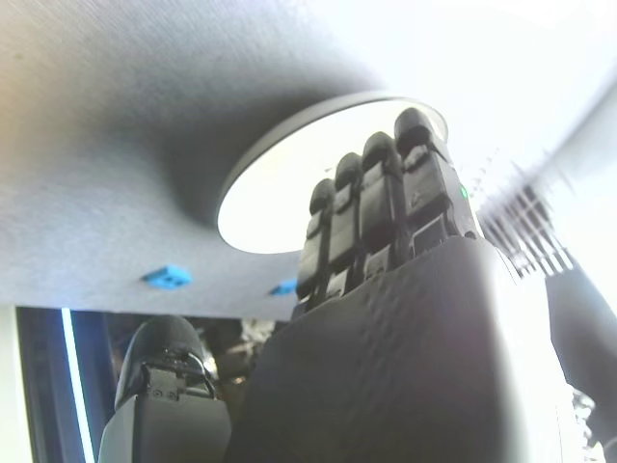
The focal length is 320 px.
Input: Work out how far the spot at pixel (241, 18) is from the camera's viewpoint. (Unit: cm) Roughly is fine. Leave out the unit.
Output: 13
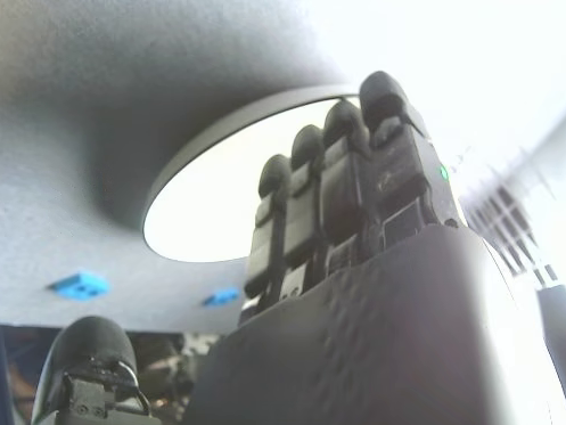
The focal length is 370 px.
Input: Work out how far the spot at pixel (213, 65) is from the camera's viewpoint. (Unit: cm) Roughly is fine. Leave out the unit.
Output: 17
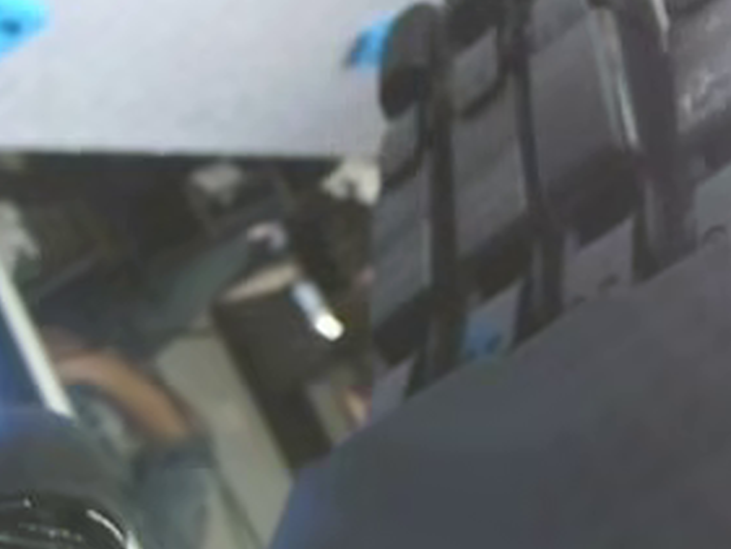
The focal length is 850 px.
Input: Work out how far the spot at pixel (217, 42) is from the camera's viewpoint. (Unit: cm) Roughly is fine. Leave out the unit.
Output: 42
